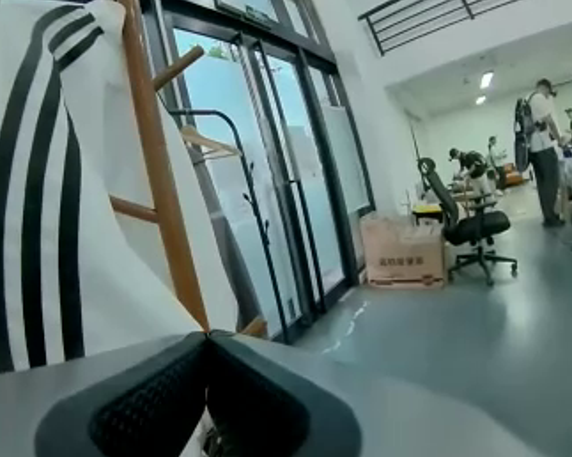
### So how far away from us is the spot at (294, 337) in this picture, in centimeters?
Roughly 200.5 cm from the viewpoint.

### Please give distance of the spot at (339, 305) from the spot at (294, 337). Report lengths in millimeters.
Just about 615 mm.

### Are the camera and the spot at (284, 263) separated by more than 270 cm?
No.

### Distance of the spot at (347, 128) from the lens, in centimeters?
The camera is 327.8 cm from the spot at (347, 128).

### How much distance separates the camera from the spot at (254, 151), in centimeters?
The depth is 181.7 cm.

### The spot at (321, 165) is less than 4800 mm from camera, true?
Yes.

